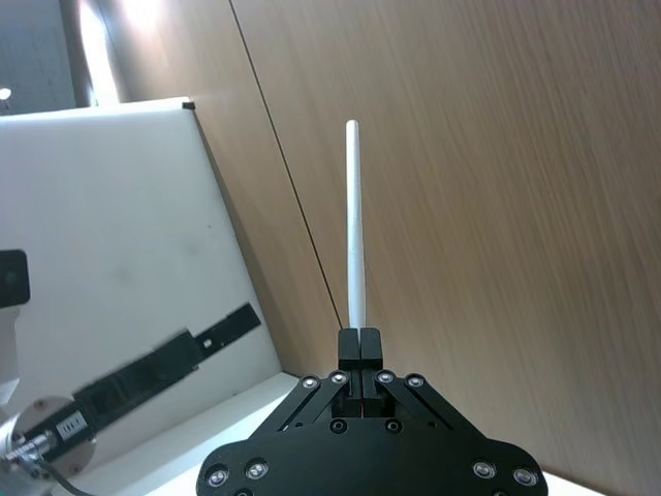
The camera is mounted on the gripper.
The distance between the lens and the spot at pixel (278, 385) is 83.6 centimetres.
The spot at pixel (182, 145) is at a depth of 88.0 centimetres.
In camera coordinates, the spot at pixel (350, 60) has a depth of 45.2 centimetres.
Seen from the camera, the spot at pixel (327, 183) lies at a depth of 56.4 centimetres.
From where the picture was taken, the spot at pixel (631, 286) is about 28.1 centimetres away.
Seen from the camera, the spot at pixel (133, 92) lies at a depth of 132.1 centimetres.
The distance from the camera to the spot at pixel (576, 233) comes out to 30.2 centimetres.
